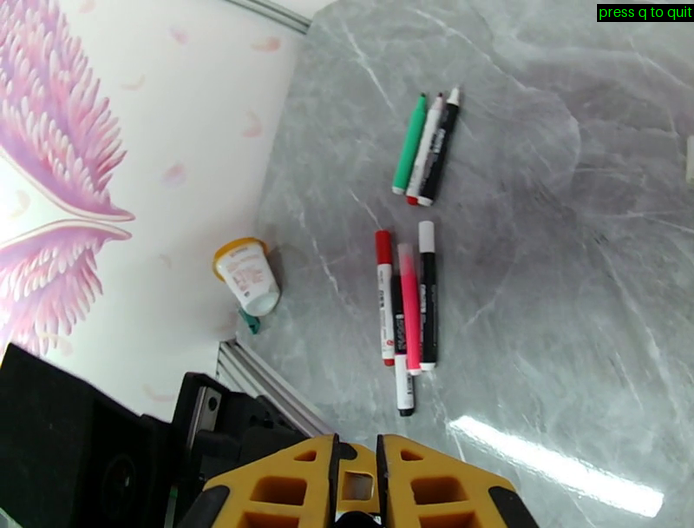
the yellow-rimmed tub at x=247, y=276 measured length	12.9 cm
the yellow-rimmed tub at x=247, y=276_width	7.3 cm
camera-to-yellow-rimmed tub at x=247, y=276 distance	54.7 cm
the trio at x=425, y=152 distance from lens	36.5 cm
